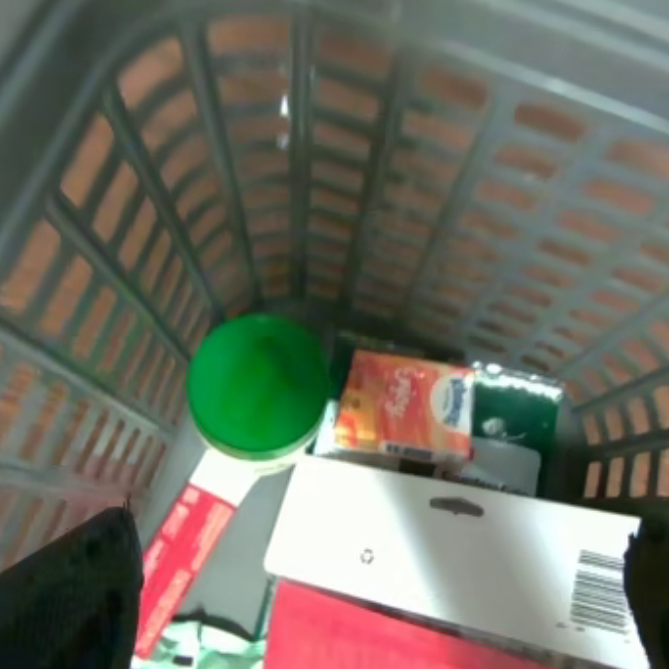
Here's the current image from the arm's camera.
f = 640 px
For the fingers to point straight at the barcode, how much horizontal and vertical travel is needed? Round it. 0.09 m to the right, 0.16 m down
What lateral offset do the fingertips have to make up to be aligned with the green-capped bottle? Round it. 0.06 m to the left
If we only count the gripper's forward direction, how far is the orange carton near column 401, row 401 from the fingertips? Round it. 0.21 m
How far must the end effector move forward until its tips are level with the barcode? Round it. 0.12 m
